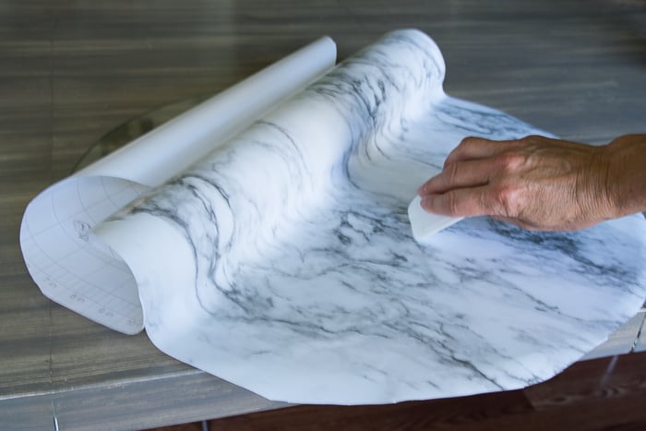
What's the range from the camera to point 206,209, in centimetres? The depth is 100.4 centimetres.
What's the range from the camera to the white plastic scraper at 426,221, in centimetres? The depth is 112.1 centimetres.
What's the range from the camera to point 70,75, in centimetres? The depth is 146.7 centimetres.
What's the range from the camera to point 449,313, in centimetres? The depth is 103.1 centimetres.
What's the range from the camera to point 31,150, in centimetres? The depth is 125.9 centimetres.
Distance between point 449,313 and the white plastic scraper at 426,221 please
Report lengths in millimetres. roughly 126 millimetres
